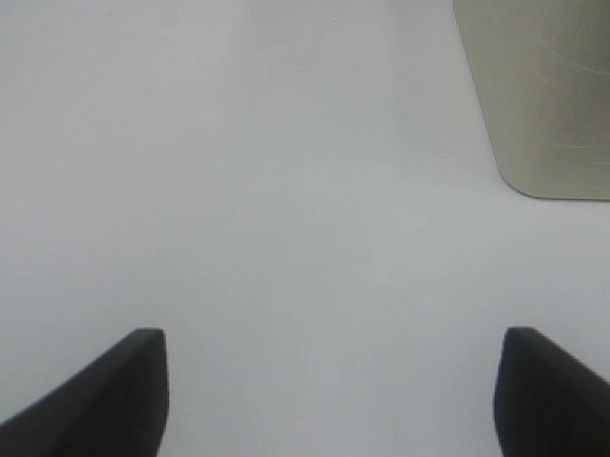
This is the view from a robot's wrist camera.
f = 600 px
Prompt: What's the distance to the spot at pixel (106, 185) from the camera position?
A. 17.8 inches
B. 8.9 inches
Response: A

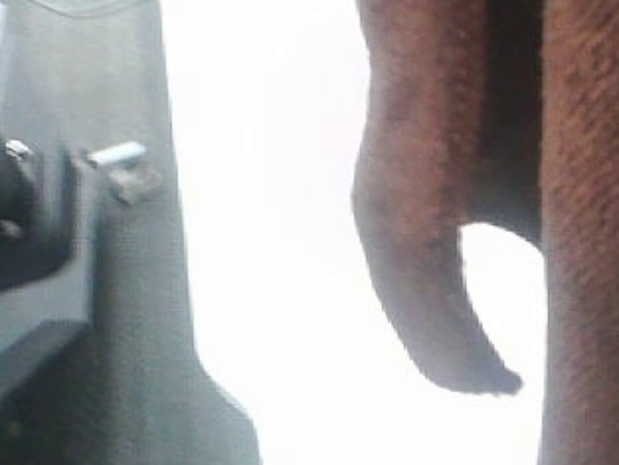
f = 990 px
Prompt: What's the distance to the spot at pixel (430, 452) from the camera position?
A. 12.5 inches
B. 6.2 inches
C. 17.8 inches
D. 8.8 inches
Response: C

